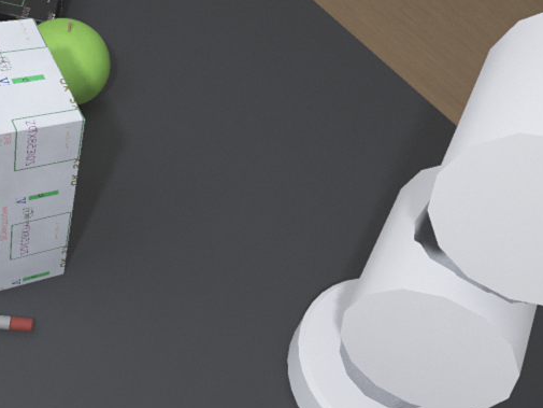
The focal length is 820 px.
The range from the camera to point (453, 290) is 44.4 cm.
By my estimate, the box near (10, 152) is 46.9 cm from the camera.
In this photo, of point (15, 254) and point (111, 57), the one closer to the camera is point (15, 254).
Between point (503, 255) and point (171, 68), the one that comes first in depth is point (503, 255).
How much farther point (522, 3) is than point (351, 282) from the camera: 197.5 cm.
